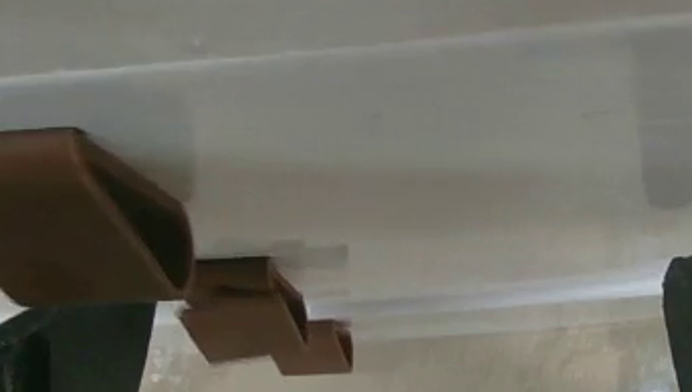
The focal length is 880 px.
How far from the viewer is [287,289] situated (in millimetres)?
161

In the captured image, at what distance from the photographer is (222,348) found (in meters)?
0.176

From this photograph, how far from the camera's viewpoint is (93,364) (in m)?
0.127

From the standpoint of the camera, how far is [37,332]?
0.363ft

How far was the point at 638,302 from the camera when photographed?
0.895 ft

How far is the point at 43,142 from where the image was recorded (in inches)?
3.38

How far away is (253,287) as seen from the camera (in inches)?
5.90
